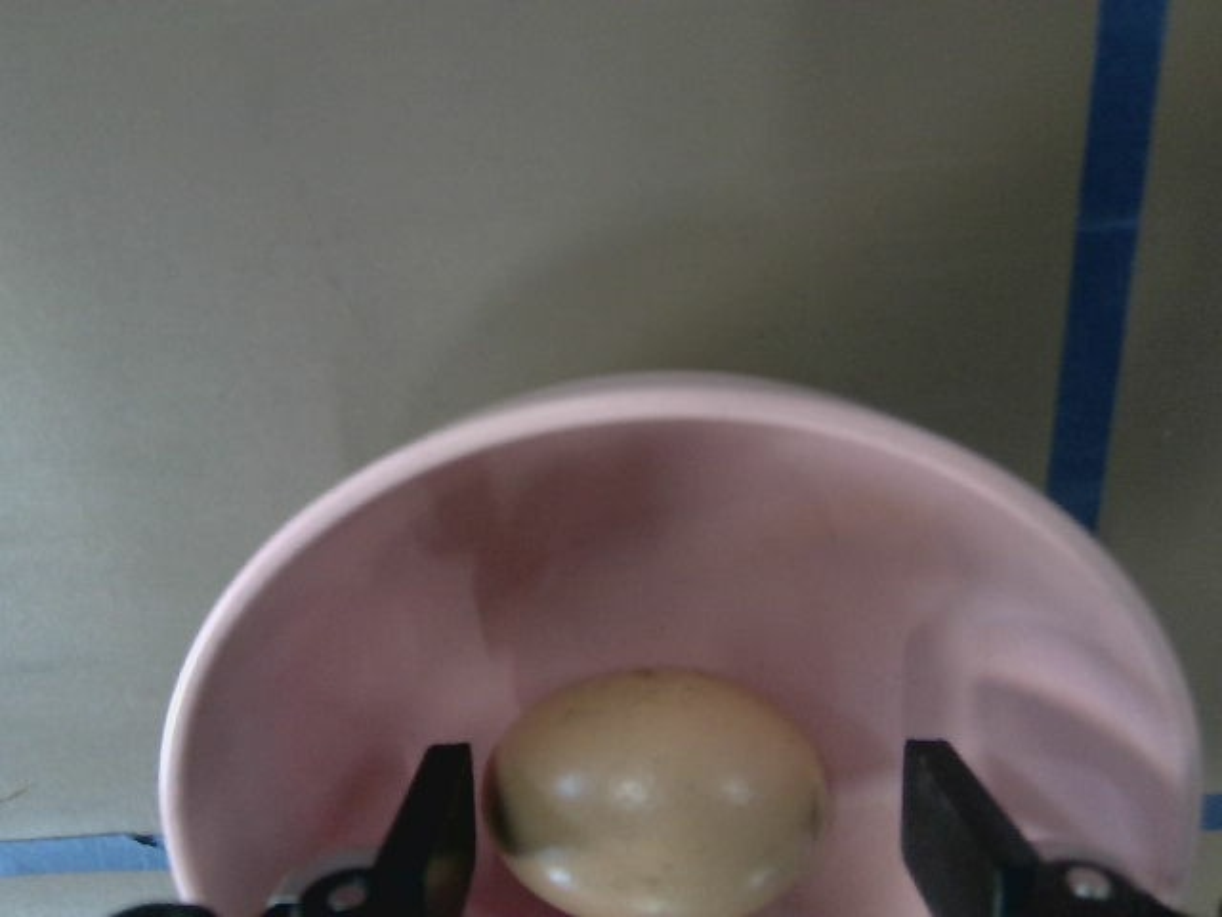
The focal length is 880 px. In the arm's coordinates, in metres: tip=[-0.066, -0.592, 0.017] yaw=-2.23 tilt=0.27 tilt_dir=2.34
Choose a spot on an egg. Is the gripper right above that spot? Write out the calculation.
Egg: pixel (659, 788)
Going straight down, the gripper lands at: (684, 778)
Offset right in the picture ~ -0.005 m
Offset up in the picture ~ 0.014 m
Picture right, in the arm's axes = (cos(yaw), sin(yaw)) = (cos(-2.23), sin(-2.23)) = (-0.612, -0.790)
Picture up, in the arm's axes = (-sin(yaw), cos(yaw)) = (0.790, -0.612)
Move = offset right * picture right + offset up * picture up = -0.005 * (-0.612, -0.790) + 0.014 * (0.790, -0.612) = (0.014, -0.005) m
New position = tip + move = (-0.066, -0.592) + (0.014, -0.005) = (-0.052, -0.597) m
Length of the move = sqrt(0.014**2 + (-0.005)**2) = 0.015 m
Lined up (within 0.02 m)? 0.015 < 0.02, so yes
